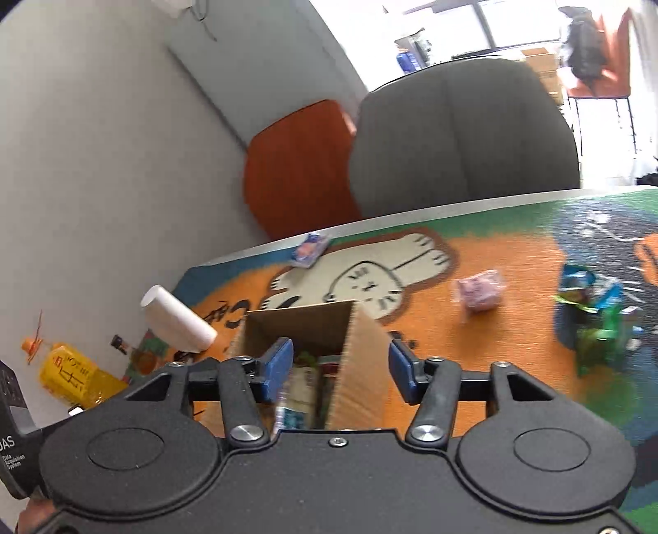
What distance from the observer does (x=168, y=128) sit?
0.801 meters

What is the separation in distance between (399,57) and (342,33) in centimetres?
56.8

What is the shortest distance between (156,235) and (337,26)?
0.793 metres

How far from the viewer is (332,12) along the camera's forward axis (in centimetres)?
62.4

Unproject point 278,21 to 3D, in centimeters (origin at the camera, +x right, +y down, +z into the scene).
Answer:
(-16.2, -68.4, 61.5)

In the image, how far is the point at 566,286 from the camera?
24.0 cm

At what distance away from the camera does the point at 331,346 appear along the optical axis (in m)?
0.338

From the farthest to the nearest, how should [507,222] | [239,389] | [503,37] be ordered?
1. [503,37]
2. [507,222]
3. [239,389]

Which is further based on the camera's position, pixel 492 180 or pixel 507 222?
pixel 492 180

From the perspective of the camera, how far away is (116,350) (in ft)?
2.183

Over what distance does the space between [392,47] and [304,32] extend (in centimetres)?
57.4

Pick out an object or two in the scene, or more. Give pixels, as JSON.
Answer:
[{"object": "yellow oil jug", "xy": [74, 376]}]

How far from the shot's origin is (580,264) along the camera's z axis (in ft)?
0.860

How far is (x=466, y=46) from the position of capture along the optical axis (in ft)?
6.709

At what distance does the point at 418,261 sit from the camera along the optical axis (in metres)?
0.399

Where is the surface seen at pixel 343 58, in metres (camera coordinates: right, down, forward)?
(0.015, -0.573, 0.678)

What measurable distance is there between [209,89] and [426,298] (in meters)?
0.989

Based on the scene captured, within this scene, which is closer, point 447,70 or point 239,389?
point 239,389
